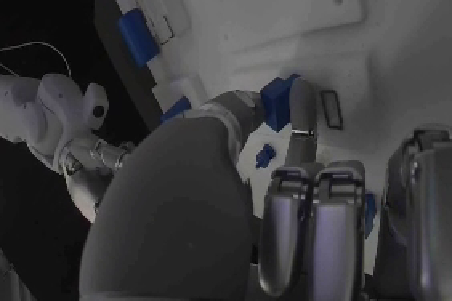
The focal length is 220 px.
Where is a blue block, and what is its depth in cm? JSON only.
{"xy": [133, 28], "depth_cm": 22.8}
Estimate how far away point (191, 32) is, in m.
0.196
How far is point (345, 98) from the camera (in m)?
0.117
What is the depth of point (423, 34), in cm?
7.6
